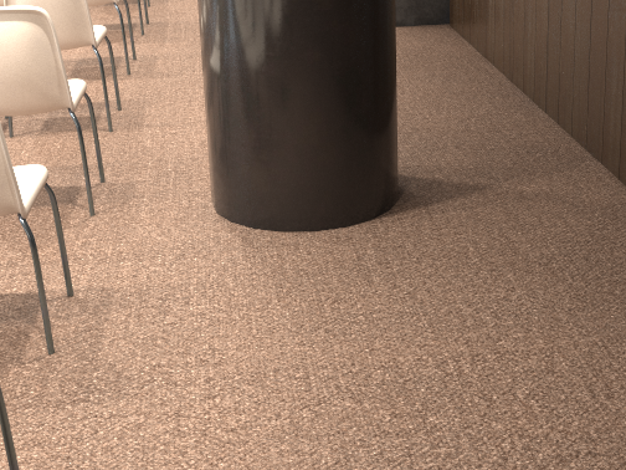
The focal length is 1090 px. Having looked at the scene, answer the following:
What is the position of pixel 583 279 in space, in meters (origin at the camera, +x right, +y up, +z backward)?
(0.94, -0.15, -3.80)

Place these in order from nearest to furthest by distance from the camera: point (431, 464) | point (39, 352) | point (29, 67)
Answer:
point (431, 464) → point (39, 352) → point (29, 67)

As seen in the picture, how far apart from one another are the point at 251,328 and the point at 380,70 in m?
1.24

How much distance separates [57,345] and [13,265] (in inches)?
28.0

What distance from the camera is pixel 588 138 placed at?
16.6 ft

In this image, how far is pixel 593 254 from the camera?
399 cm

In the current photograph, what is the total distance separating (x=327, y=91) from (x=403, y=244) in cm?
65

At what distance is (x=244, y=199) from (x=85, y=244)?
64 cm

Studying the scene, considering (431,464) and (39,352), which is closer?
(431,464)

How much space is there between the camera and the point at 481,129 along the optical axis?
5456mm

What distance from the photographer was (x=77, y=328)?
362cm

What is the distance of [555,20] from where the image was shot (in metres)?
5.37

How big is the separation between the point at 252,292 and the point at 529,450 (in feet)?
4.17

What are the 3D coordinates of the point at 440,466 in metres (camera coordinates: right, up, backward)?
(0.32, -0.58, -2.82)

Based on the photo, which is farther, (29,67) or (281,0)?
(29,67)

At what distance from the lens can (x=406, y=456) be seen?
113 inches

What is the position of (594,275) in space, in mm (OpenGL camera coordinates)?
(990, -141, -3822)

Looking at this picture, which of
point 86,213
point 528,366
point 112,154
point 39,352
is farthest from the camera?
point 112,154

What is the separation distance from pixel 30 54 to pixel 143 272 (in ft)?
3.26

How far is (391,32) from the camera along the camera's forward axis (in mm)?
4258

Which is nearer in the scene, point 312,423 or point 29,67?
point 312,423

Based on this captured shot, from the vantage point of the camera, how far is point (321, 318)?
3.61 metres

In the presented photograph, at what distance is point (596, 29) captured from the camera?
4.80 metres
